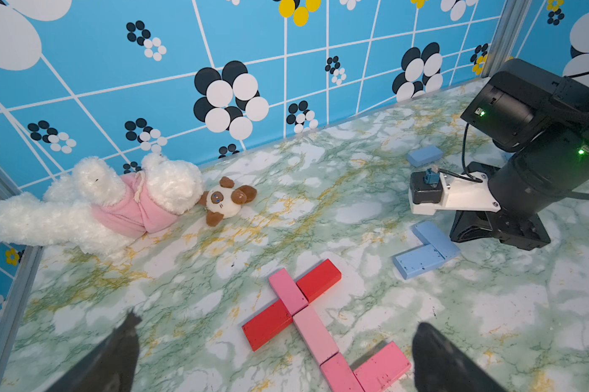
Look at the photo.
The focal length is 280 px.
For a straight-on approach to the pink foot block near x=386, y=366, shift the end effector 0.133 m right and 0.236 m down.
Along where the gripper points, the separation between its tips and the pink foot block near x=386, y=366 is 0.133 m.
